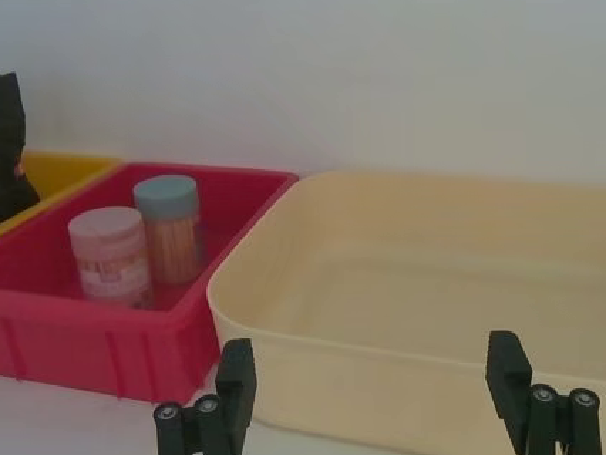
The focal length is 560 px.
Query: Say the depth of the point at x=93, y=60. [inches]
Result: 21.5
Query: Determine the additional camera distance of the point at x=195, y=86 over the point at x=532, y=235. [inches]
Result: 2.9
Query: closest to cam between the point at x=51, y=188 and the point at x=356, y=225?
Result: point at x=356, y=225
Query: What depth would a depth sensor at the camera report for the point at x=306, y=164? [inches]
Result: 20.5
Query: the depth at the point at x=344, y=177? [inches]
Result: 19.0
